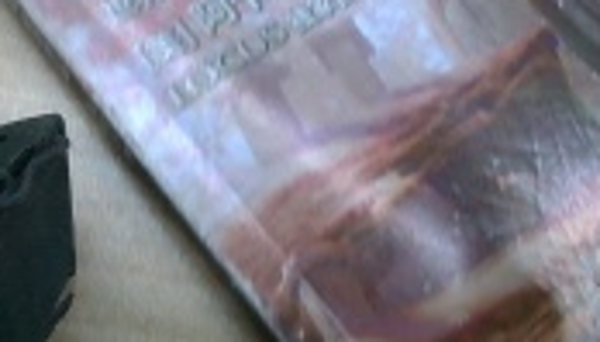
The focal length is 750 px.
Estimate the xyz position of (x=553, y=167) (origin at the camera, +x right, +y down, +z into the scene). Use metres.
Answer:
(0.040, -0.001, 0.122)

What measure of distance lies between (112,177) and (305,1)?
43mm

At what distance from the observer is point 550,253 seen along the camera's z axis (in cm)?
11.6

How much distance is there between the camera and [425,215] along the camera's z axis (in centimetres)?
11.4

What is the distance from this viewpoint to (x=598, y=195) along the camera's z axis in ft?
0.400

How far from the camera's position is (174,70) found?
0.114 metres

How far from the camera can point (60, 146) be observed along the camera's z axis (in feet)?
0.283

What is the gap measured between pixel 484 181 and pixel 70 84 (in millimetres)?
67

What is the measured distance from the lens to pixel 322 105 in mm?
117

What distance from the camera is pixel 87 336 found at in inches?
4.09

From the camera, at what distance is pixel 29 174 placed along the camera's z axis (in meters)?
0.080

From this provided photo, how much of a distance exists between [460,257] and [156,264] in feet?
0.146

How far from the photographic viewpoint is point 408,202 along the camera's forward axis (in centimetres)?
11.4

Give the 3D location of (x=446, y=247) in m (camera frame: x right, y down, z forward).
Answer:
(0.022, 0.011, 0.113)

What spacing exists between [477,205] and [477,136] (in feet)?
0.038

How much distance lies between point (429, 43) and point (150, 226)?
5.5 centimetres

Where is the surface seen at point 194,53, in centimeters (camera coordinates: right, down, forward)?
(-1.6, -1.8, 11.5)

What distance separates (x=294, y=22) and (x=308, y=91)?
0.041ft
